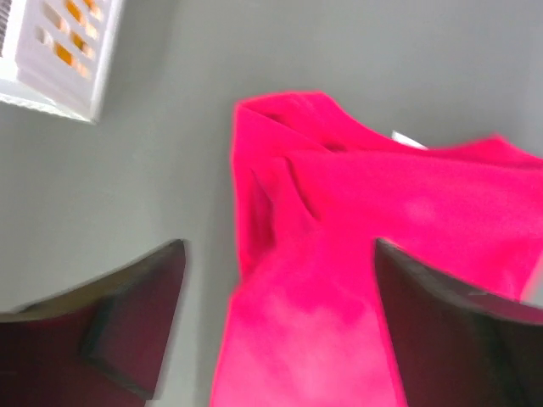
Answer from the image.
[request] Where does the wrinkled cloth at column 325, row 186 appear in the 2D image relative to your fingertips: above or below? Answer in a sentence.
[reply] The wrinkled cloth at column 325, row 186 appears above the fingertips in the 2D image.
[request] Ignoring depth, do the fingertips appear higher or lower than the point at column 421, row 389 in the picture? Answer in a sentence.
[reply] The fingertips are higher in the picture.
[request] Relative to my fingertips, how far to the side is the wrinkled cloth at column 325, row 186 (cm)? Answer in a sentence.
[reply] The lateral shift required before the jaws line up with the wrinkled cloth at column 325, row 186 is 3.0 cm right.
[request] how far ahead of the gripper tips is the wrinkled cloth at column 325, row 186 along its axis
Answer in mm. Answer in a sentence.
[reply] Only counting the approach direction, the wrinkled cloth at column 325, row 186 is forward of the fingertip plane by 66 mm.
